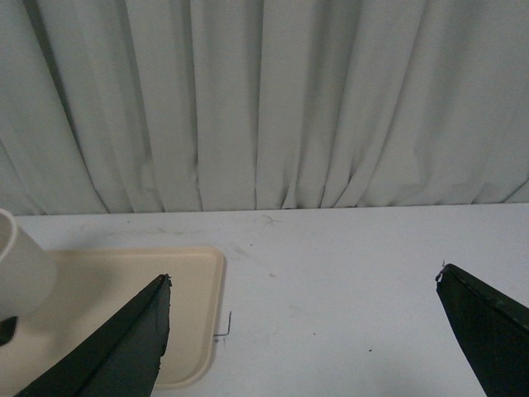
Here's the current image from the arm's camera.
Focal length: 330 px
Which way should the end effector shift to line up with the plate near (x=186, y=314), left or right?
left
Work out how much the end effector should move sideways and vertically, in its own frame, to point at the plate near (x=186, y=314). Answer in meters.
left by 0.108m; down by 0.259m
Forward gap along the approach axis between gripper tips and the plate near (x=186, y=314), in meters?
0.211m
